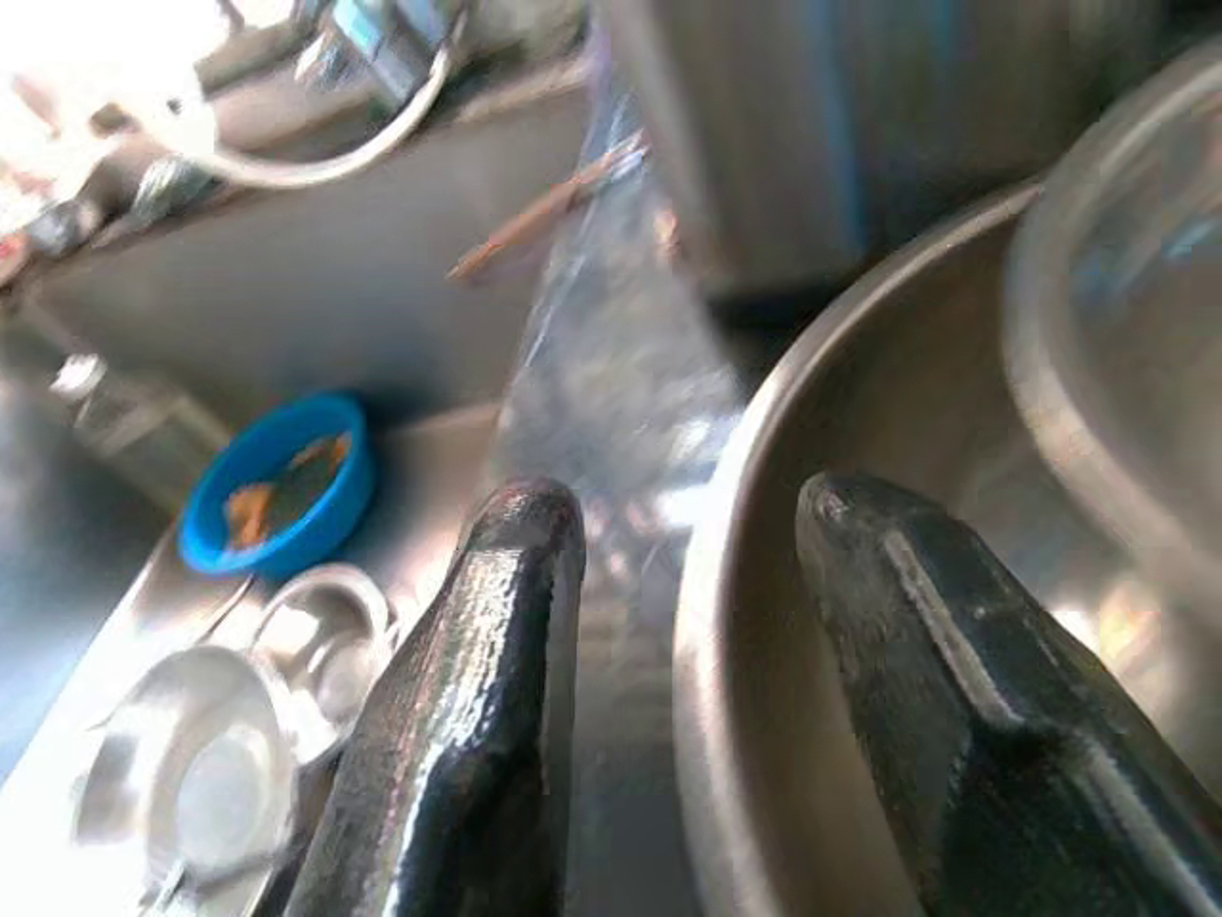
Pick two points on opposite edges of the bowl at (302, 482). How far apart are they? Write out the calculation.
True size ~ 15.5 cm
Opposite edges: (180, 544), (369, 449)
Size in the image = sqrt((369 - 180)**2 + (544 - 449)**2) = 212 px
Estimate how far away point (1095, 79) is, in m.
0.148
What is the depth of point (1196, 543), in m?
0.078
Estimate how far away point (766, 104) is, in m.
0.163
